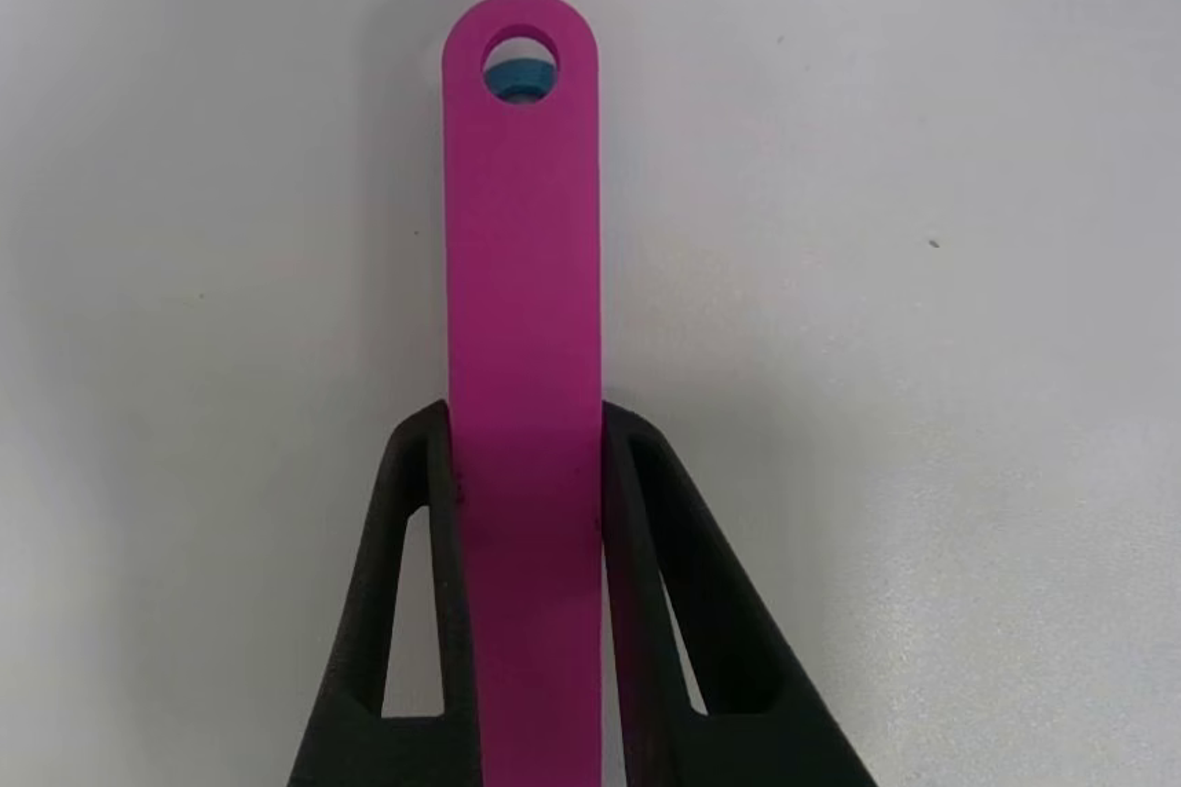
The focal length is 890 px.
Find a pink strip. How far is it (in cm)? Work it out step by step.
Pixel: (520, 146)
Endpoints: (451, 432), (600, 429)
Apparent size = sqrt((600 - 451)^2 + (432 - 429)^2) = 149 px
Physical size ≈ 2.0 cm
Distance = focal length * physical size / apparent size = 890 * 2.0 / 149 = 11.9 cm
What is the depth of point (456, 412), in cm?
11.7
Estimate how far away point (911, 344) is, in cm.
13.3
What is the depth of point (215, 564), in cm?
14.3
